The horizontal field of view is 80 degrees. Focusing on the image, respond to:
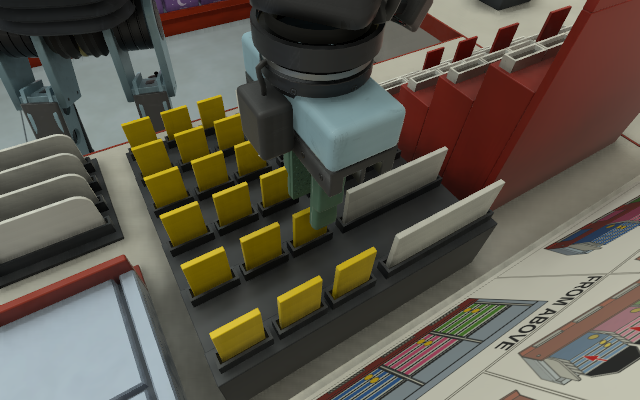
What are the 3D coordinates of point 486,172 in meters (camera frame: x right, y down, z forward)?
(0.179, -0.030, 0.411)

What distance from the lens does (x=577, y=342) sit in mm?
166

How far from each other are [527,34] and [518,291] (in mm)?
728

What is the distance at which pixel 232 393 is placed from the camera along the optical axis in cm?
29.9

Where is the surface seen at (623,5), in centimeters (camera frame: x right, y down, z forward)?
(22.8, -14.6, 28.8)

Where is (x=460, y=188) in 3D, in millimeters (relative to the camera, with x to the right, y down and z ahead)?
(167, -14, 456)

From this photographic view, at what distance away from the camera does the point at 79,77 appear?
200.9 centimetres

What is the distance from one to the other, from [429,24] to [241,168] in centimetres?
61.8

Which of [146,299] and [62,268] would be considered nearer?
[146,299]

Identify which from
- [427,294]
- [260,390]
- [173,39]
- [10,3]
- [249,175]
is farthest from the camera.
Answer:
[173,39]

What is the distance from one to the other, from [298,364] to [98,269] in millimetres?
195

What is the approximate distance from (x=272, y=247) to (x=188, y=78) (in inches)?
77.09

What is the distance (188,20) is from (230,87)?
65.8 cm

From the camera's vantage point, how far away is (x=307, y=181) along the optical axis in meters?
0.319

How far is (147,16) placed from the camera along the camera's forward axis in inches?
27.69

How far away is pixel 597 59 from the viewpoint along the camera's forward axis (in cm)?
33.1

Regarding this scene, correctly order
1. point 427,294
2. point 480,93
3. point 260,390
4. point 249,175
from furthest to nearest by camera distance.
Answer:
point 249,175
point 427,294
point 480,93
point 260,390

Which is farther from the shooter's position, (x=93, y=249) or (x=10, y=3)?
(x=10, y=3)

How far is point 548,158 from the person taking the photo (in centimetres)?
45.4

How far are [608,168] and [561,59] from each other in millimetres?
331

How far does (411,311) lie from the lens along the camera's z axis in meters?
0.393

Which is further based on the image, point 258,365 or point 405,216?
point 405,216

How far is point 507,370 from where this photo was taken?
170mm
